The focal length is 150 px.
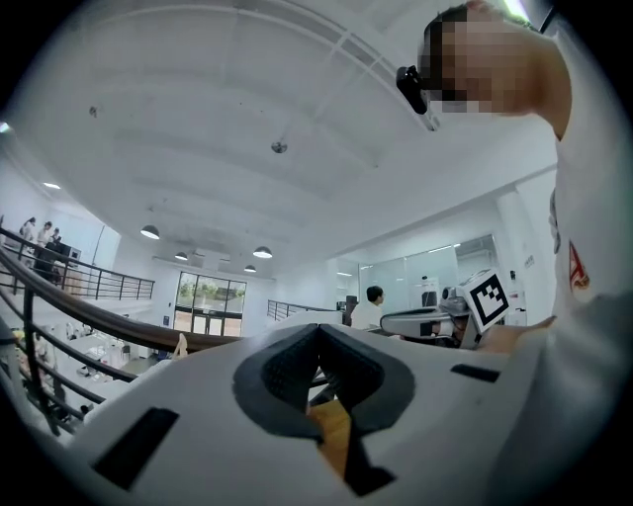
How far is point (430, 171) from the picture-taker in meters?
1.559

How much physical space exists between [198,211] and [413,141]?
5673 millimetres

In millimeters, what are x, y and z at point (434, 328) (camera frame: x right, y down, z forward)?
(152, 98, 150)

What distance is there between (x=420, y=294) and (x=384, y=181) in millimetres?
2720

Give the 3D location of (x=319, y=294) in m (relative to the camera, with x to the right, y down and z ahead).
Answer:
(0.096, 1.099, 3.856)

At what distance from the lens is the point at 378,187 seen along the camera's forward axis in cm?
235.3

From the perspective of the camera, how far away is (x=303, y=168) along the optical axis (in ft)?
9.150

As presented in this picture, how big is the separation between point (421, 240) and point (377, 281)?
1.723m

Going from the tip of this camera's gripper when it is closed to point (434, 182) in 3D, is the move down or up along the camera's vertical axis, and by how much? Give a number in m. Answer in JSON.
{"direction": "up", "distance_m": 0.952}

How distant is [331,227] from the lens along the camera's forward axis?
3.358 meters

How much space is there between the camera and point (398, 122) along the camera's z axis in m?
1.676

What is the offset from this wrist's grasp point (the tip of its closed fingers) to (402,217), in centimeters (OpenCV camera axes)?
(118.6, -53.6, 178.2)

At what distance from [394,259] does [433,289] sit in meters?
1.333

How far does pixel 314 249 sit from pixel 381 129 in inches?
116.29

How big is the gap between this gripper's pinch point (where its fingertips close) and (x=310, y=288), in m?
4.285

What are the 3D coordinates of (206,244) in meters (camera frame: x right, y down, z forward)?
(-4.805, -0.344, 5.678)

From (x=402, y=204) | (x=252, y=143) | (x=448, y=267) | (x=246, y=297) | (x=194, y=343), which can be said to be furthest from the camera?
(x=246, y=297)

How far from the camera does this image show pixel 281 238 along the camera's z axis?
5.605 meters

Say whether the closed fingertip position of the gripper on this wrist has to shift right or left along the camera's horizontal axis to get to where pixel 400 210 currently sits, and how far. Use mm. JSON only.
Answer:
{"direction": "right", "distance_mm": 1187}

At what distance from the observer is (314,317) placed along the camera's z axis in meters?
2.261

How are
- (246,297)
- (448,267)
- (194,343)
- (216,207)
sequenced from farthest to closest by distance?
(246,297), (216,207), (448,267), (194,343)

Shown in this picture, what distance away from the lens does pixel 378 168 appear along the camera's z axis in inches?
94.14

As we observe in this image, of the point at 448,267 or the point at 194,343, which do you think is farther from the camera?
the point at 448,267

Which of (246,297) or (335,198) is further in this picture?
(246,297)

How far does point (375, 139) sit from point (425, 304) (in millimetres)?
2580

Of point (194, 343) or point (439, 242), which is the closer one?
point (194, 343)

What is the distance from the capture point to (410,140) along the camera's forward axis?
182.2cm
